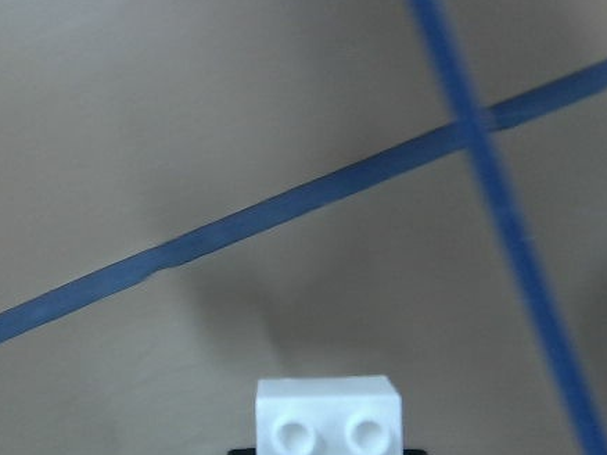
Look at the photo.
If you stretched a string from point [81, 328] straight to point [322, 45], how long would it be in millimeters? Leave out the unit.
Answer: 132
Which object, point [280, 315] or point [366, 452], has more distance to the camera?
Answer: point [280, 315]
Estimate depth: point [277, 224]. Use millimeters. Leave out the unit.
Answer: 224
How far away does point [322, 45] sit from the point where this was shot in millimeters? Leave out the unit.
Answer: 230
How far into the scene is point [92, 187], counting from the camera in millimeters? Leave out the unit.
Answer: 227
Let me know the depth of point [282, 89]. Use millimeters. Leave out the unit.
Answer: 230
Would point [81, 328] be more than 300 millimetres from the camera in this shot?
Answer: no
